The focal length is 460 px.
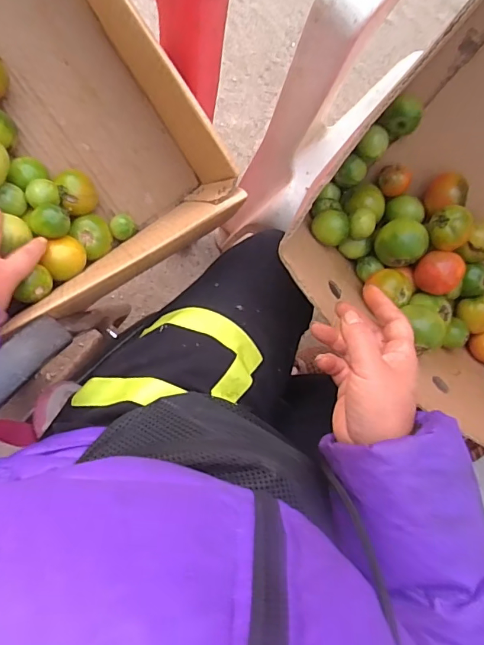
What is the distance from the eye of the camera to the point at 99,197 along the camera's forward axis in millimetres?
544

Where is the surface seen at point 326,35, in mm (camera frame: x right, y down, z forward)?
(77, -261, 416)

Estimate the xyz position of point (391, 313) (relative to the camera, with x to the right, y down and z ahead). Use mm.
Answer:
(127, -7, 388)

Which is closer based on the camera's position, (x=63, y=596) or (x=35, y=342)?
(x=63, y=596)

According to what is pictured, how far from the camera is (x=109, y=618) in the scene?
0.14 m

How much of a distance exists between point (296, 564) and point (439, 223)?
0.42 metres

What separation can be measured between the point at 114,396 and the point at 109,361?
0.151 feet

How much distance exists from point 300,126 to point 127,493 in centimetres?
46.6

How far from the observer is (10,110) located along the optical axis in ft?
1.65

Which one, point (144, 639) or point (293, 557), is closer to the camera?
point (144, 639)

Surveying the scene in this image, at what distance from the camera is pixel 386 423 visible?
0.32m

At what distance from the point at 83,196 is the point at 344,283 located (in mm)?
306

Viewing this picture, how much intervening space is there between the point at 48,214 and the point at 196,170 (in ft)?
0.63

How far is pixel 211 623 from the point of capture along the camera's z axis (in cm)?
15.3

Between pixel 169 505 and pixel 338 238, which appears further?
pixel 338 238

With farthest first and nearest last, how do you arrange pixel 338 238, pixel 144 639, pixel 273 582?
1. pixel 338 238
2. pixel 273 582
3. pixel 144 639

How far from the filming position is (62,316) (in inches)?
17.06

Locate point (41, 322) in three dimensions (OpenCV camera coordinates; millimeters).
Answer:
(-178, 0, 405)

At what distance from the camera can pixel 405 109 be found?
0.50 meters

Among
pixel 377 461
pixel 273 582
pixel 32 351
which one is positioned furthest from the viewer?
pixel 32 351

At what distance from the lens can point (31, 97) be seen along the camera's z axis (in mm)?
506

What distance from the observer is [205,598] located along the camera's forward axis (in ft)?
0.53

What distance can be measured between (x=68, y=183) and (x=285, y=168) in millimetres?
278
